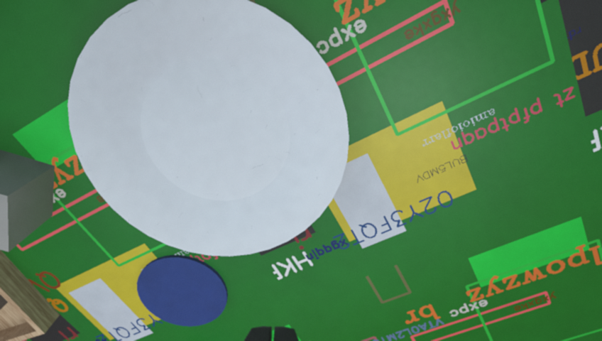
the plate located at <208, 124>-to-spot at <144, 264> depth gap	7 cm
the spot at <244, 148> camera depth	30 cm
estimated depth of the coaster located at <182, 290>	37 cm
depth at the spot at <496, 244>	34 cm
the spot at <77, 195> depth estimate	33 cm
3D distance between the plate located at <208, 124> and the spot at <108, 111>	8 cm
